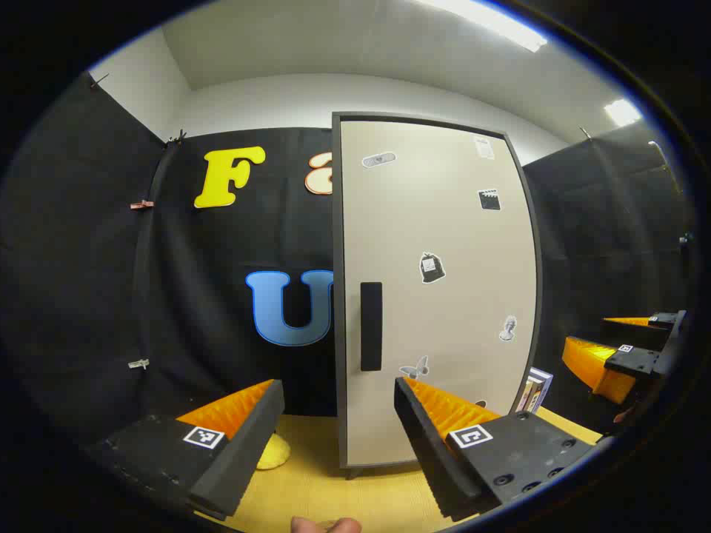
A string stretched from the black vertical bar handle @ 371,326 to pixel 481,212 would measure 0.270 m.
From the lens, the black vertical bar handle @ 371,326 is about 0.315 m away.
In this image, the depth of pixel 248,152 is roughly 0.822 m.
